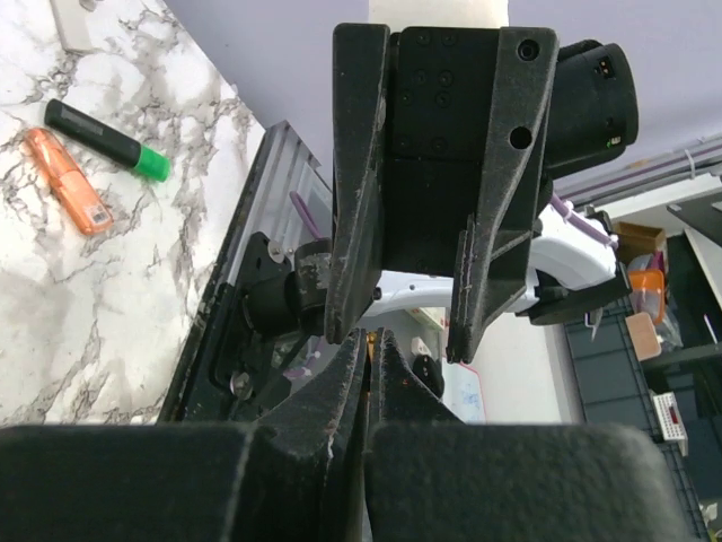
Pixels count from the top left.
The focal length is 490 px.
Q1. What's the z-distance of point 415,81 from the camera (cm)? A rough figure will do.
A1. The camera is 19 centimeters from point 415,81.

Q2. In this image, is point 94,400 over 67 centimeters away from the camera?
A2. no

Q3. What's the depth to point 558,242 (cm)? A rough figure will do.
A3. About 40 centimeters from the camera.

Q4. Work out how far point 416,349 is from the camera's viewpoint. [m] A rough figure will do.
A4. About 0.94 meters.

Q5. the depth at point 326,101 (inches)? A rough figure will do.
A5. I'd say 27 inches.

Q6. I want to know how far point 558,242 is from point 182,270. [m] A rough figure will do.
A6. Approximately 0.35 meters.

